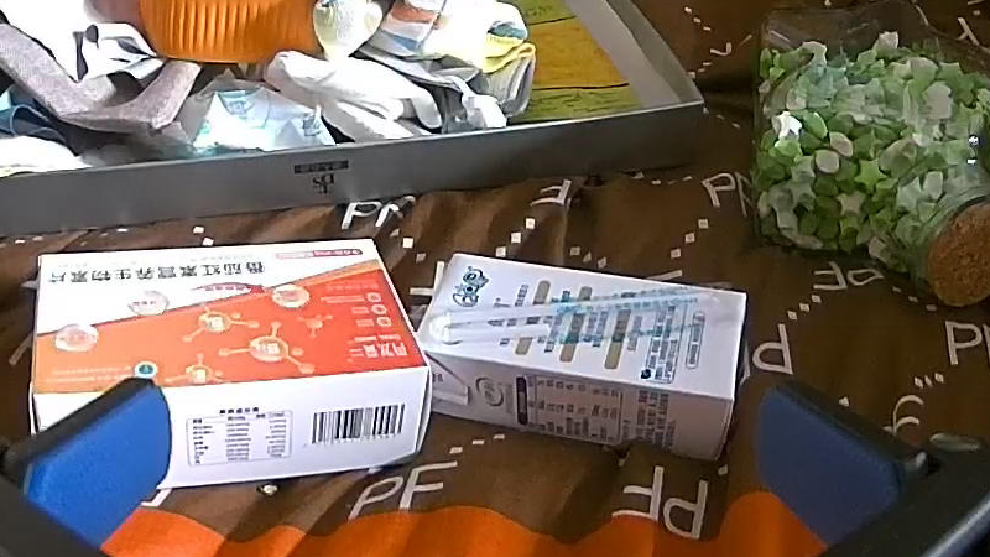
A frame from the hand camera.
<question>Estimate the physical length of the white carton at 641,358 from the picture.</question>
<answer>about 4.4 inches</answer>
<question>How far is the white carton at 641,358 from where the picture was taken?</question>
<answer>about 12.0 inches</answer>
